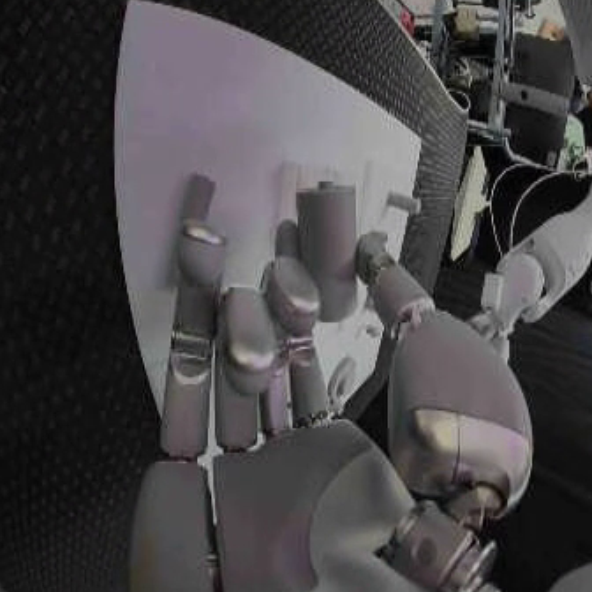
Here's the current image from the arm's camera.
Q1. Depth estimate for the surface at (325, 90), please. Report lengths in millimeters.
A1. 165 mm

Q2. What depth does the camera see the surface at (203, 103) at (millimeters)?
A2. 114 mm

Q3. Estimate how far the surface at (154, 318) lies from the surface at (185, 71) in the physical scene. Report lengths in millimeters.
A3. 117 mm

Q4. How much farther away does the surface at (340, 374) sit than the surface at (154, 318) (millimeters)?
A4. 192 mm

